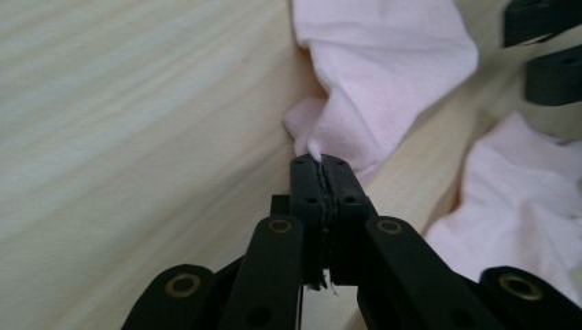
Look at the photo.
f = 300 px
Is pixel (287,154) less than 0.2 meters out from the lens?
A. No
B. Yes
B
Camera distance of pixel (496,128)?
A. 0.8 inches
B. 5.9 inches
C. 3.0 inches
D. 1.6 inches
B
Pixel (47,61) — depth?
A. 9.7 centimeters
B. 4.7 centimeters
A
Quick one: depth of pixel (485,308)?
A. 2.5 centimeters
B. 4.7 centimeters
B
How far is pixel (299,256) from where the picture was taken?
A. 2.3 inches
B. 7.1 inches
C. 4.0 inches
A
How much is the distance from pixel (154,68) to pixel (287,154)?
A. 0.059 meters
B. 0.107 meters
A
